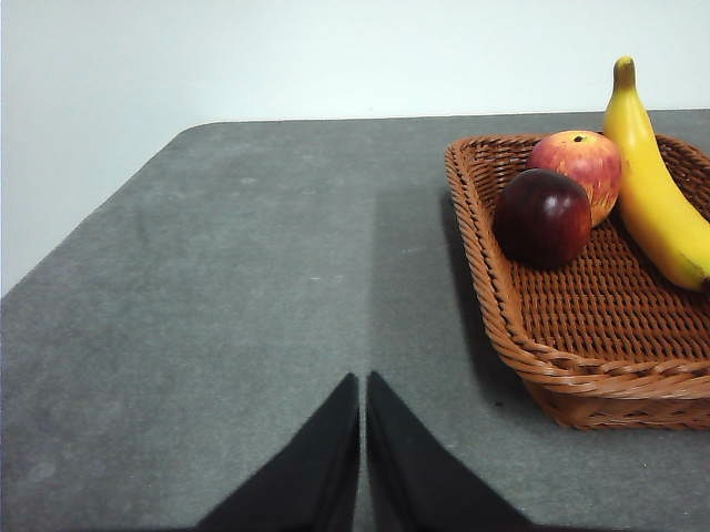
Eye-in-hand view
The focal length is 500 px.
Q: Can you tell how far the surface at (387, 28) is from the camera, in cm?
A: That's 64.8 centimeters.
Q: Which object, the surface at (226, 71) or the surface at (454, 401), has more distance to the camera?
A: That would be the surface at (226, 71).
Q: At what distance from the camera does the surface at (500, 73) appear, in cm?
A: About 67.6 centimeters from the camera.
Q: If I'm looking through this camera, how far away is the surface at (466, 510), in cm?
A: 6.9 centimeters, roughly.
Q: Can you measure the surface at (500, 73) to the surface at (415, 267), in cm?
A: The distance is about 41.7 centimeters.
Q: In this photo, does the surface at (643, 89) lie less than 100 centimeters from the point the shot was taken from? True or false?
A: True
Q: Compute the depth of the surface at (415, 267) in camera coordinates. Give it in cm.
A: Around 38.2 centimeters.
